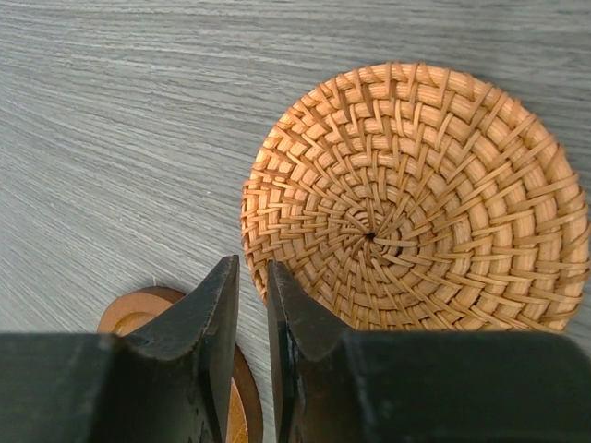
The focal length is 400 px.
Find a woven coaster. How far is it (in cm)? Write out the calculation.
Position in the image: (415, 205)
Opposite edges: (243, 194), (584, 198)
Size in the image = sqrt((584 - 243)^2 + (198 - 194)^2) = 341 px
Actual size: about 10.0 cm
Distance = focal length * actual size / size in the image = 400 * 10.0 / 341 = 11.7 cm
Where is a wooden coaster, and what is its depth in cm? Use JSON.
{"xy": [139, 305], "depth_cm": 19.5}
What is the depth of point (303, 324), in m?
0.085
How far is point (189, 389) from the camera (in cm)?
6.5
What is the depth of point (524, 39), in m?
0.102
